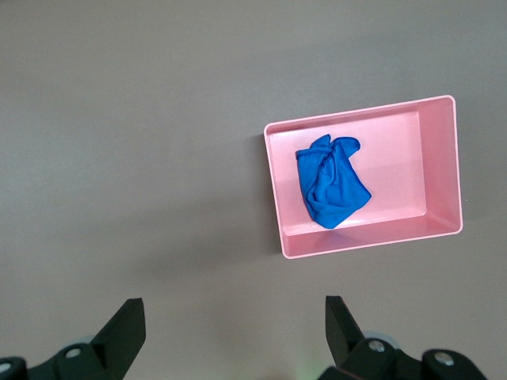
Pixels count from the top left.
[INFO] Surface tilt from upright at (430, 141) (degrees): 6°
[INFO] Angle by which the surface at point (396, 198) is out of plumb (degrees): 90°
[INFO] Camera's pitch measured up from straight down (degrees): 9°
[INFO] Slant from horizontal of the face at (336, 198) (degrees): 7°
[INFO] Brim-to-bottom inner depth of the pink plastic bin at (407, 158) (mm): 93 mm
